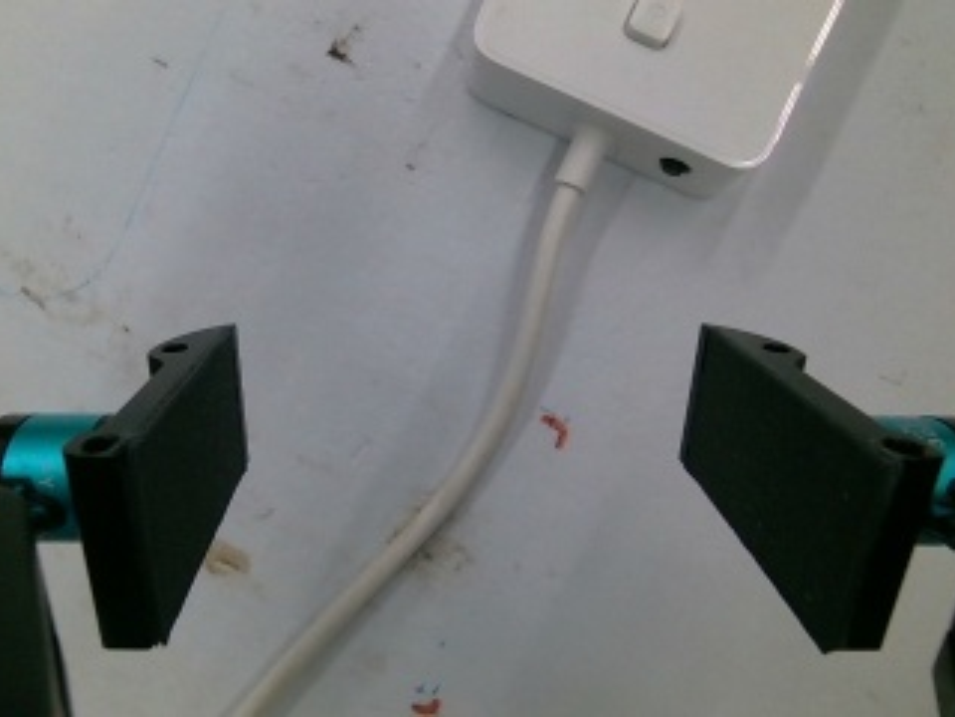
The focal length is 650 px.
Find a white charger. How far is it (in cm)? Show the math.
Pixel: (678, 73)
Edge pixels: (478, 98), (798, 98)
Size in pixels = 798 - 478 = 320 px
Physical size: about 8.5 cm
Distance = focal length * physical size / size in pixels = 650 * 8.5 / 320 = 17.3 cm
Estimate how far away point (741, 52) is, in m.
0.169
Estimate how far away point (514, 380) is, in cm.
19.5
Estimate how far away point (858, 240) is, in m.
0.195
